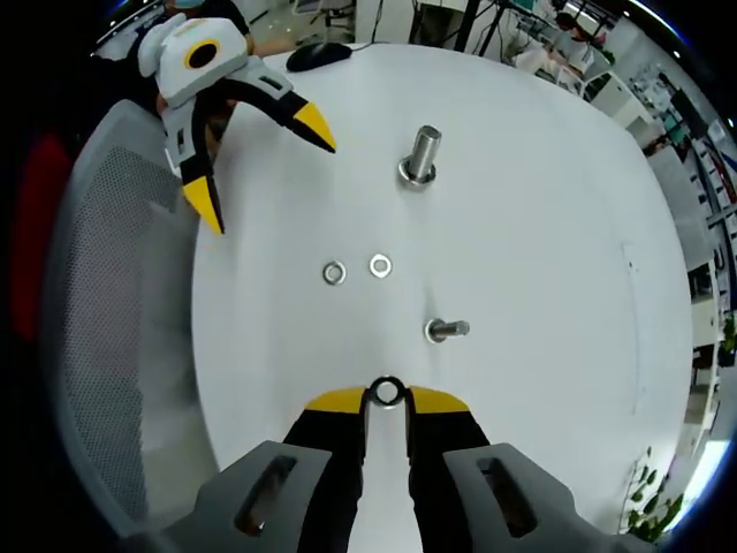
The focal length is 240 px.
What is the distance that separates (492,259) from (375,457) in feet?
0.671

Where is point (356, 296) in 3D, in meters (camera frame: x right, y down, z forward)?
(-0.016, 0.012, 0.195)

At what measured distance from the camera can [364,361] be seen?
185 millimetres

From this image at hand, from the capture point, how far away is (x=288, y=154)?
0.222 meters

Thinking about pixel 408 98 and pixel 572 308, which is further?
pixel 408 98

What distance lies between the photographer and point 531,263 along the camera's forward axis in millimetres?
212

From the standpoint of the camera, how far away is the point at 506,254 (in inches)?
8.33

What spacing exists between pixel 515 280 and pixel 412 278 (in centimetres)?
10.2

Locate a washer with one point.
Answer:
(377, 391)

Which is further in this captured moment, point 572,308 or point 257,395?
point 572,308

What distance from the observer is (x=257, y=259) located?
19.7 cm

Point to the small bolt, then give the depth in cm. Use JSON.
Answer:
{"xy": [446, 330], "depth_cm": 15.7}

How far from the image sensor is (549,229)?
0.222 m

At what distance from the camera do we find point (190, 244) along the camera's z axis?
0.651 ft

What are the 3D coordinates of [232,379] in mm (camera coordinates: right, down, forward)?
(-125, 85, 173)

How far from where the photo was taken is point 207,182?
0.143 metres

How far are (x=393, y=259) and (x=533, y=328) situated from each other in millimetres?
152

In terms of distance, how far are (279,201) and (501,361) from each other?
252 mm

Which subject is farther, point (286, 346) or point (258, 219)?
point (258, 219)
